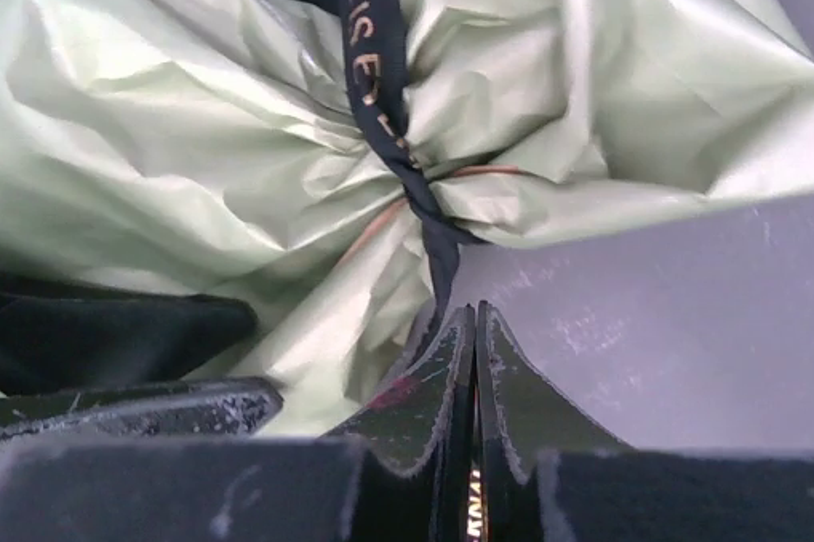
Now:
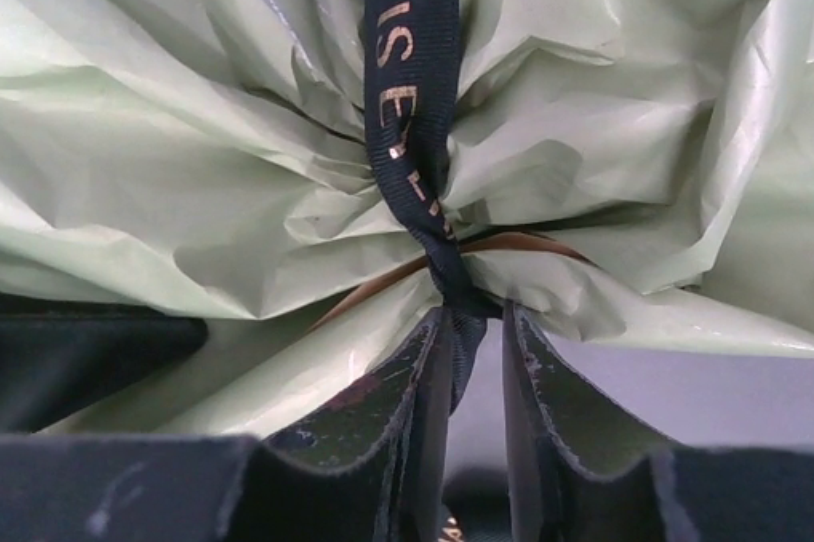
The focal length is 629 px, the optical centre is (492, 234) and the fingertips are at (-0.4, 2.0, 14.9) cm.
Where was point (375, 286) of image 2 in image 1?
[374, 227]
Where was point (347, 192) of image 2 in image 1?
[345, 153]
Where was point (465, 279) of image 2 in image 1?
[435, 206]
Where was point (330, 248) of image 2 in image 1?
[336, 197]
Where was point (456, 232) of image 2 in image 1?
[423, 168]
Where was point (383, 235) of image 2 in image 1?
[374, 181]
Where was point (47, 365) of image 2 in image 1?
[135, 342]
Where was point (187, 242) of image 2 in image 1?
[232, 186]
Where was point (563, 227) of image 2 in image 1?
[499, 153]
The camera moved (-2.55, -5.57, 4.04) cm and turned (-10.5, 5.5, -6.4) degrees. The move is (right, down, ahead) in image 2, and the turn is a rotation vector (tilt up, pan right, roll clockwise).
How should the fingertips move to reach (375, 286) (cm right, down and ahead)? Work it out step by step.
Match in image 1: (374, 227)
Lens distortion: small
Corrected for the turn = (374, 227) rotated by (10.5, -5.5, 6.4) degrees = (315, 91)
Parallax in y = 91 − 286 = -195 px
Pixels from centre = 91 − 234 = -143 px
Depth = (focal length × move down − pixels from centre × move ahead) ÷ parallax = (629 × (-5.57) − (-143) × 4.04) ÷ (-195) = (-3503.53 − (-577.72)) ÷ (-195) = -2925.81 ÷ (-195) = 15.0 cm
Right of the camera = (x − centre x) × depth ÷ focal length = (375 − 492) × 15.0 ÷ 629 = -2.8 cm
Down from the camera = (y − centre y) × depth ÷ focal length = (286 − 234) × 15.0 ÷ 629 = 1.2 cm
Offset = (right, down, depth) − fingertips = (-2.8, 1.2, 15.0) − (-0.4, 2.0, 14.9) = (-2.4, -0.8, 0.1) cm
Would the fingertips close on that exact spot? maybe
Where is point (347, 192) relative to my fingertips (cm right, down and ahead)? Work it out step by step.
Match in image 1: (345, 153)
Lens distortion: small
Corrected for the turn = (345, 153) rotated by (10.5, -5.5, 6.4) degrees = (289, 7)
Parallax in y = 7 − 192 = -185 px
Pixels from centre = 7 − 234 = -227 px
Depth = (focal length × move down − pixels from centre × move ahead) ÷ parallax = (629 × (-5.57) − (-227) × 4.04) ÷ (-185) = (-3503.53 − (-917.08)) ÷ (-185) = -2586.45 ÷ (-185) = 14.0 cm
Right of the camera = (x − centre x) × depth ÷ focal length = (347 − 492) × 14.0 ÷ 629 = -3.2 cm
Down from the camera = (y − centre y) × depth ÷ focal length = (192 − 234) × 14.0 ÷ 629 = -0.9 cm
Offset = (right, down, depth) − fingertips = (-3.2, -0.9, 14.0) − (-0.4, 2.0, 14.9) = (-2.8, -2.9, -0.9) cm
Would the fingertips close on that exact spot? no
